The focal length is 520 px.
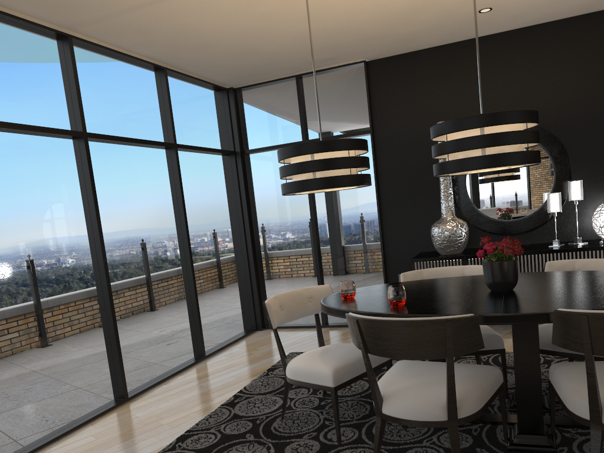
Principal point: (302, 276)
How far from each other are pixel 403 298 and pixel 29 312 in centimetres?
237

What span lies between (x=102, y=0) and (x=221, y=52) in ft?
4.52

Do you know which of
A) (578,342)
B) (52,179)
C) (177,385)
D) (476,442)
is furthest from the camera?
(177,385)

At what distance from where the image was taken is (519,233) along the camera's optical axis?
16.3ft

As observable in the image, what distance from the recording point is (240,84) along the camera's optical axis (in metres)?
5.61

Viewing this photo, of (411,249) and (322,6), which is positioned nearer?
(322,6)

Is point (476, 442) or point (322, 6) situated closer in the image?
point (476, 442)

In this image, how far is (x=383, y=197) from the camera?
5.41 meters

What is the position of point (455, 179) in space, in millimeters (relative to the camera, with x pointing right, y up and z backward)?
(1503, 947, -5094)

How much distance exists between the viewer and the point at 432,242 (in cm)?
530

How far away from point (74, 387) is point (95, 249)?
39.7 inches

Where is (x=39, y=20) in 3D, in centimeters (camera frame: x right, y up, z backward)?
(-175, 171, -348)

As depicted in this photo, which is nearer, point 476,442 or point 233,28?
point 476,442

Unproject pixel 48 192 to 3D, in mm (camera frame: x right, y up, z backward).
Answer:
(-1717, 567, -3522)

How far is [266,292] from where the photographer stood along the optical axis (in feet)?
19.8

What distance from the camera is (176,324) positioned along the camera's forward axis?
4735 mm

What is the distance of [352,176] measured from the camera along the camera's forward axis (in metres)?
2.87

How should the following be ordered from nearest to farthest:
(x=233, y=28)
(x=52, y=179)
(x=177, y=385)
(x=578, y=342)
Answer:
(x=578, y=342) → (x=52, y=179) → (x=233, y=28) → (x=177, y=385)

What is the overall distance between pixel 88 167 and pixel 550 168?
3971 mm

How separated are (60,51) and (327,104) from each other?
8.73 feet

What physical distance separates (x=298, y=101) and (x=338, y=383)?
11.8ft

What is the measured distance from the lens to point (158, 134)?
183 inches

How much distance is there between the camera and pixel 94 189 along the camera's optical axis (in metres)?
3.84
